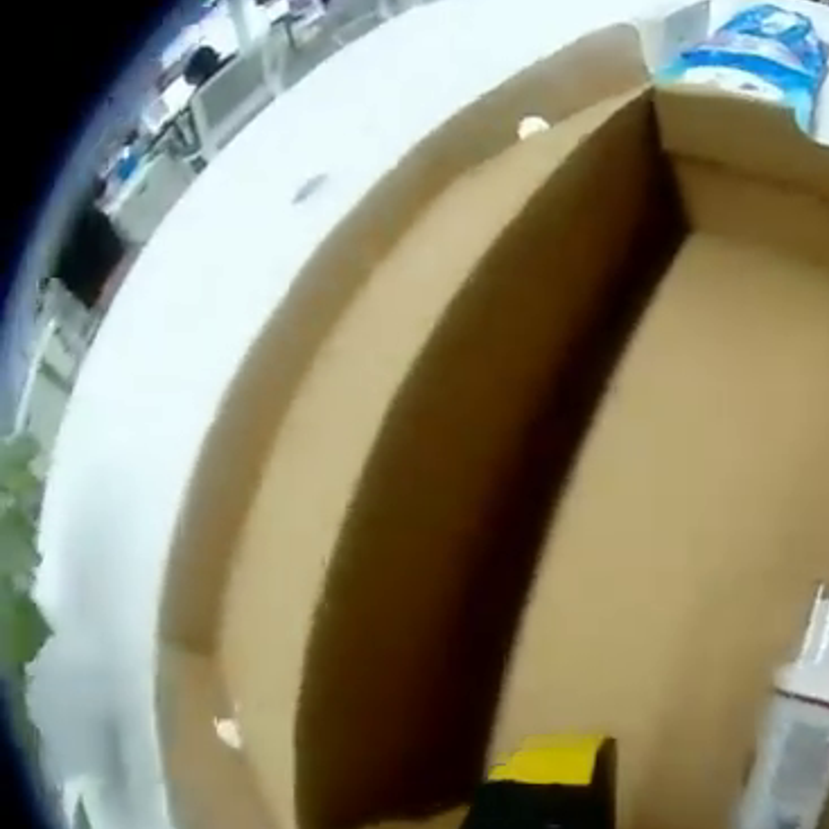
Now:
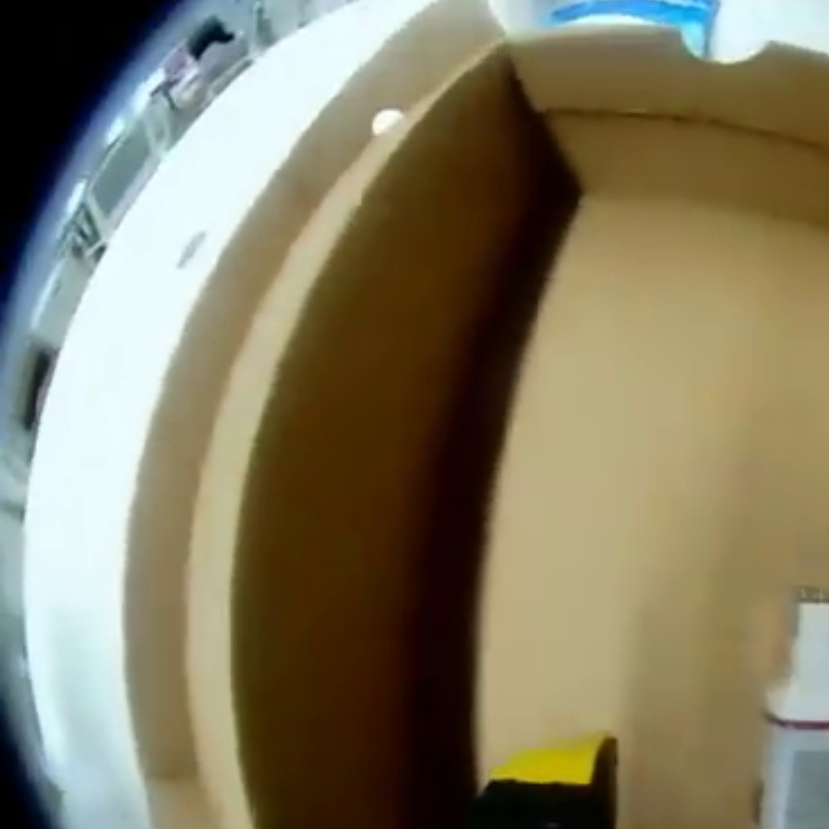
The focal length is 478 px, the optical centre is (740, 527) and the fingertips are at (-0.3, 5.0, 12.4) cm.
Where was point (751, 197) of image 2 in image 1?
out of view
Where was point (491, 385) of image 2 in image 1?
[586, 385]
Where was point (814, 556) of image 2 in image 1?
out of view
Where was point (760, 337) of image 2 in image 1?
[821, 381]
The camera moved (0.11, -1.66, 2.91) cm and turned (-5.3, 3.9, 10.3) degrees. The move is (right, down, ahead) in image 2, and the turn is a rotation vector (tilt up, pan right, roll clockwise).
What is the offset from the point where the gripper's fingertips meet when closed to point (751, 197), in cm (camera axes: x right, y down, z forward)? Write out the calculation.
In image 1: out of view, so can't triangulate
Depth ≈ 17.1 cm
Right of the camera ≈ 0.5 cm
Down from the camera ≈ -14.3 cm
From the fingertips = (right, down, depth) - fingertips = (0.5, -14.3, 17.1) - (-0.3, 5.0, 12.4) = (0.8, -19.3, 4.7) cm
Between the fingers? no
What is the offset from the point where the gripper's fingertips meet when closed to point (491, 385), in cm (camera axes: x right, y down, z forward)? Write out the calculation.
In image 1: (586, 385)
Lens distortion: too large to triangulate
Depth ≈ 14.8 cm
Right of the camera ≈ -8.9 cm
Down from the camera ≈ -5.1 cm
From the fingertips = (right, down, depth) - fingertips = (-8.9, -5.1, 14.8) - (-0.3, 5.0, 12.4) = (-8.6, -10.1, 2.4) cm
Between the fingers? no
